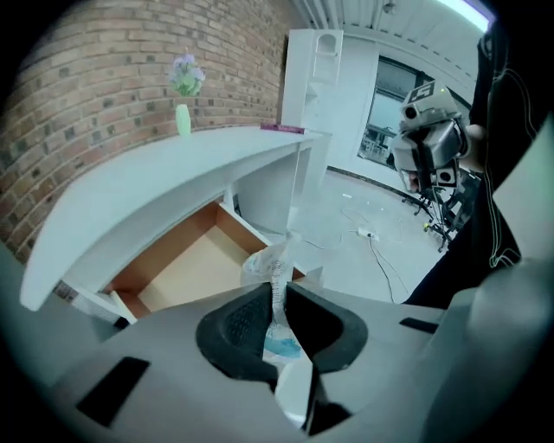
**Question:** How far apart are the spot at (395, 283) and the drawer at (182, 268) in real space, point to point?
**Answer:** 50.1 inches

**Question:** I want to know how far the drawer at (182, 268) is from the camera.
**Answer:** 11.1 inches

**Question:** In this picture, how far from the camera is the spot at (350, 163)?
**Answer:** 101.6 inches

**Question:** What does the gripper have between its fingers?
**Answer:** A clear, crinkled plastic-like item with some blue on it

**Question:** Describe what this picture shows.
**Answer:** A wide-angle view from a gripper shows a white desk with an open drawer against a brick wall, with a vase of flowers on top and a person in dark clothing on the right holding a device.

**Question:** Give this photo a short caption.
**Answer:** Gripper beside an open desk drawer

